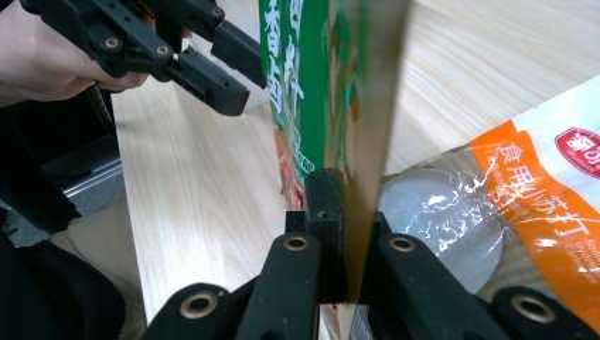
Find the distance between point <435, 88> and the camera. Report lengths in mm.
295 mm.
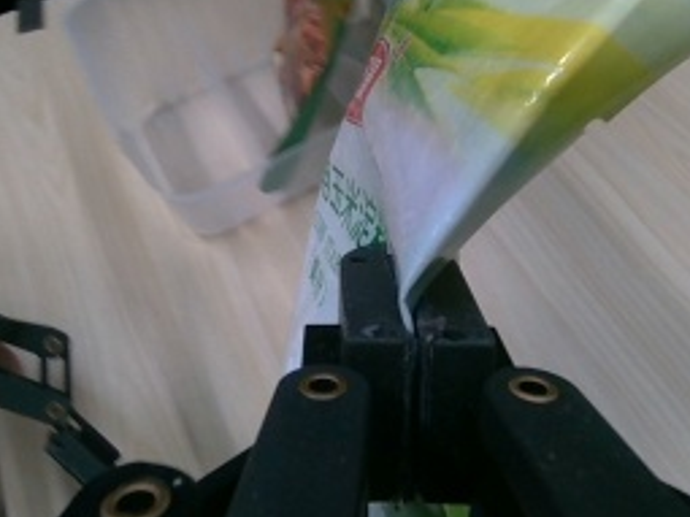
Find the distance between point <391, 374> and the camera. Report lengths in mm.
77 mm.
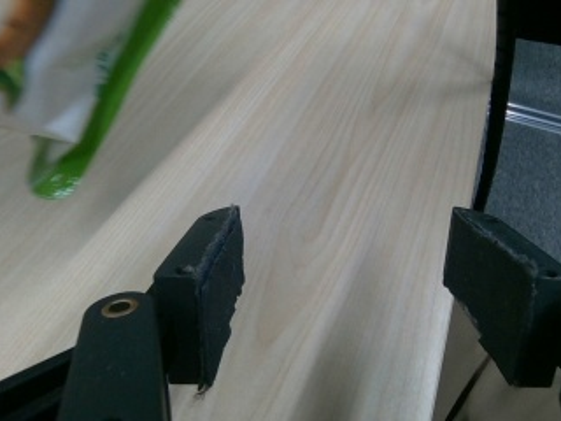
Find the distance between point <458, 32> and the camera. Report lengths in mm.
281 mm.
